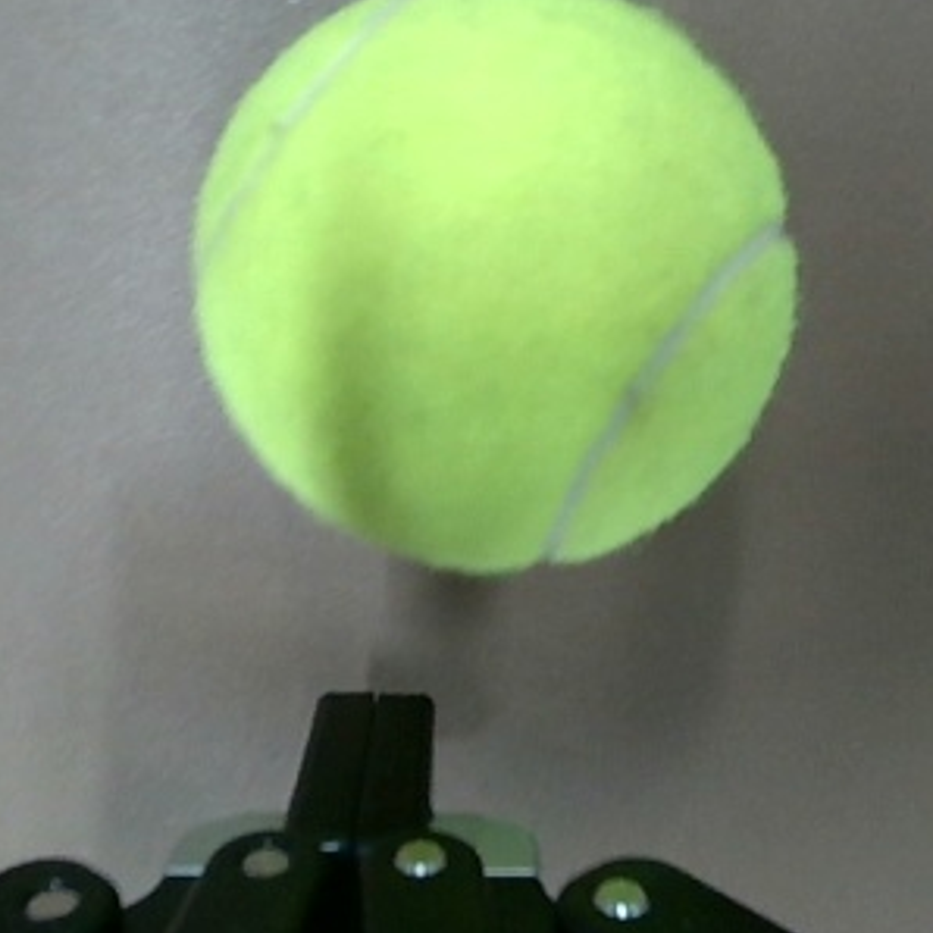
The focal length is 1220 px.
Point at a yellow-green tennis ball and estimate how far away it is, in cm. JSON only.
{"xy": [496, 273], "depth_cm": 11.3}
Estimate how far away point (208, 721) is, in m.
0.168
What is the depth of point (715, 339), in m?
0.118
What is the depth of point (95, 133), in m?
0.160
